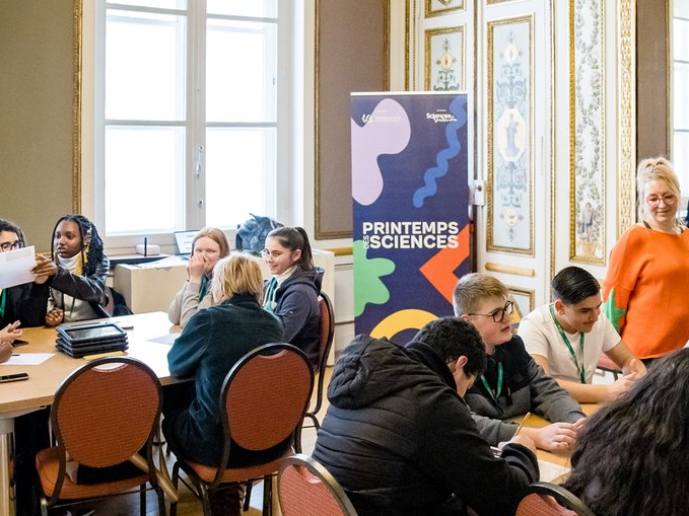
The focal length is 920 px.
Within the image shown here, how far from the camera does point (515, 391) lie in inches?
119

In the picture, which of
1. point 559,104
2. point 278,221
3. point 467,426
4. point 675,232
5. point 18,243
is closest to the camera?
point 467,426

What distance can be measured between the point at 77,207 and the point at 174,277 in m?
0.75

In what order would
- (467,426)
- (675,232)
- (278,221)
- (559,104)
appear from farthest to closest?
(278,221)
(559,104)
(675,232)
(467,426)

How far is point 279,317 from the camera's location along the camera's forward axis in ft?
13.5

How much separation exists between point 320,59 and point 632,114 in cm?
254

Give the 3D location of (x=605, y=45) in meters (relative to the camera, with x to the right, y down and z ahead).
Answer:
(1.56, -1.28, 5.39)

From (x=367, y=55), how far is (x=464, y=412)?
5.27 metres

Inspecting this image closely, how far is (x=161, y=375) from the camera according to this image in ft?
11.8

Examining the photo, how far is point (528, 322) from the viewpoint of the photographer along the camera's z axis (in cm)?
339

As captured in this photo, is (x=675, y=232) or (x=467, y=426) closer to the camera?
(x=467, y=426)

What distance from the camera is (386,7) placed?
7.12 m

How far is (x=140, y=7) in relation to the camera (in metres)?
6.43

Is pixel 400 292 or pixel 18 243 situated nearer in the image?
pixel 18 243

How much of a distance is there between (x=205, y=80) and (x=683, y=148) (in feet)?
11.2

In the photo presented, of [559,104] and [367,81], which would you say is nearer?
[559,104]

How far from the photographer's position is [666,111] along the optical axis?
5.09 metres

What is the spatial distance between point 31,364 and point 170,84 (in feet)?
10.7

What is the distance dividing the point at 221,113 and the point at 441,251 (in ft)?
6.46

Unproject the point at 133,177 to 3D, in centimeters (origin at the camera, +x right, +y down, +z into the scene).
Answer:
(-144, -55, 653)

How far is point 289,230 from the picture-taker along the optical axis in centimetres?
436

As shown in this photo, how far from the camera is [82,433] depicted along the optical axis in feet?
10.3

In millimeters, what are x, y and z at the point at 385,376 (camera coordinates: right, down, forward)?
(97, 281, 2161)
